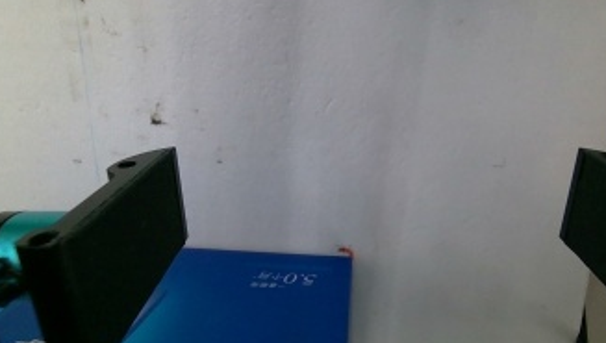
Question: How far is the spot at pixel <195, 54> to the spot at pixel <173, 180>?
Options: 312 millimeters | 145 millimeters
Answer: 145 millimeters

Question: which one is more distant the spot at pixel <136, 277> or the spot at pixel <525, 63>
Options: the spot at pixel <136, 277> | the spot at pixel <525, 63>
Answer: the spot at pixel <525, 63>

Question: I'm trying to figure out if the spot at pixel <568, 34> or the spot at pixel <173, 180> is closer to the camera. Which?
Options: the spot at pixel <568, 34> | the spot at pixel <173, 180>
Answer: the spot at pixel <173, 180>

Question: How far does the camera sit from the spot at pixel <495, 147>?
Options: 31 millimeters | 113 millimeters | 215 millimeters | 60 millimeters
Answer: 215 millimeters

